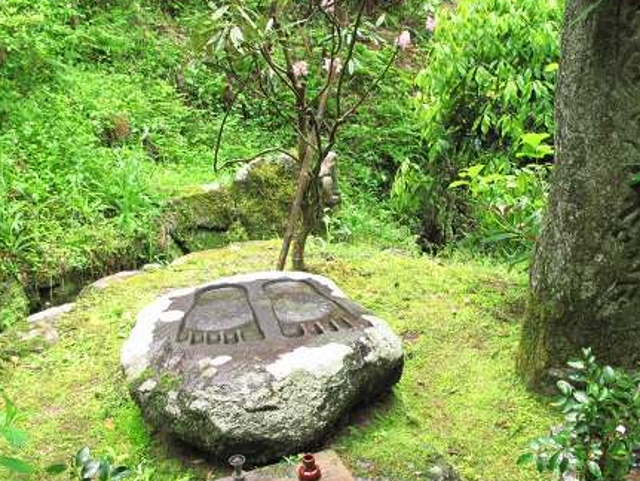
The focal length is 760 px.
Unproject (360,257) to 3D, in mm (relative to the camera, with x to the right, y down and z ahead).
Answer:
(305, 130, 5732)

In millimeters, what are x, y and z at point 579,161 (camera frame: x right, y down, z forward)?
(1211, -371, 3476)

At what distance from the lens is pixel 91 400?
4.06 m

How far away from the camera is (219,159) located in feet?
22.6

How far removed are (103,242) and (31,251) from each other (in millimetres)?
475

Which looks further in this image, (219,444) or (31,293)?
(31,293)

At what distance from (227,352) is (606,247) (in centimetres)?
182

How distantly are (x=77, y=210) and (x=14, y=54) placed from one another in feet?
6.49

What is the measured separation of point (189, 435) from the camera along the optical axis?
3.31 m

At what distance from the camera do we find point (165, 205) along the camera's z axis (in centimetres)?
587

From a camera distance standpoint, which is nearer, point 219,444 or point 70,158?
point 219,444

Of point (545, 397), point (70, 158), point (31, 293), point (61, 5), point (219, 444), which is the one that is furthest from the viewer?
point (61, 5)

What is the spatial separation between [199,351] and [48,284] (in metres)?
2.06

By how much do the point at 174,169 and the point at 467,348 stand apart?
316cm

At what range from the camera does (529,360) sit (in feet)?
12.9

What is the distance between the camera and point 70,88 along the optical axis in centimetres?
693

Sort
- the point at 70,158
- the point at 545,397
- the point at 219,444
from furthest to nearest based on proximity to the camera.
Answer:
the point at 70,158 > the point at 545,397 > the point at 219,444

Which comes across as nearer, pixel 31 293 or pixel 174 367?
pixel 174 367

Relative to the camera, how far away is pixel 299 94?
4.85m

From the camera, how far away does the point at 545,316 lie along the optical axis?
3.73 meters

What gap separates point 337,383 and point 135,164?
3.32m

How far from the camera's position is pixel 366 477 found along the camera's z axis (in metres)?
3.11

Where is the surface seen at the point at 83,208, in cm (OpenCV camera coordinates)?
(-163, -22, 550)
